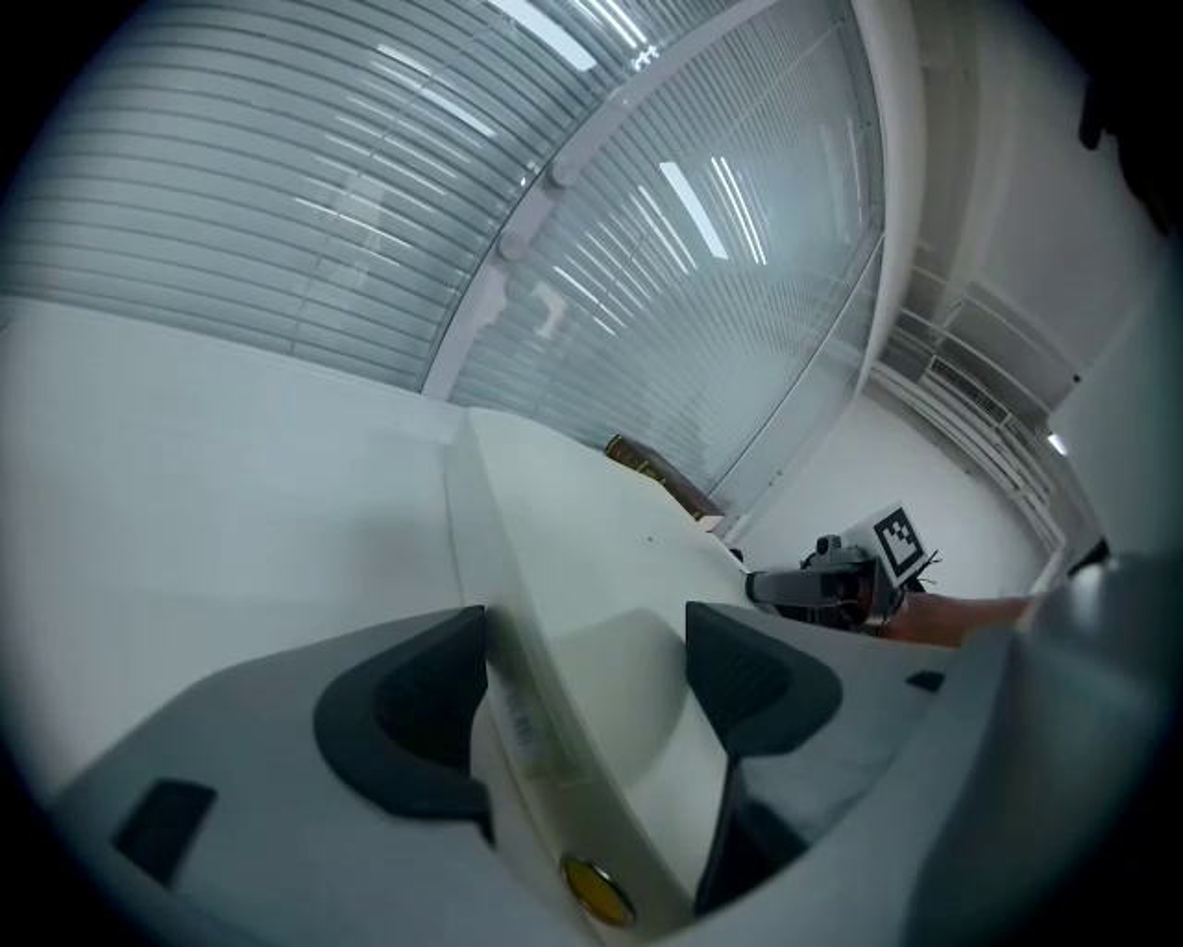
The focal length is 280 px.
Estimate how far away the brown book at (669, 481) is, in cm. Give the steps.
Real size ≈ 25.5 cm
Edges: (611, 438), (720, 519)
Size in pixels = √((720 - 611)² + (519 - 438)²) = 136 px
Distance from the camera = focal length × real size / size in pixels = 280 × 25.5 / 136 = 52.5 cm
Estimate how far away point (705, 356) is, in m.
0.570
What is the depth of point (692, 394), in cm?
63.5
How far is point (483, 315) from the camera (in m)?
0.287
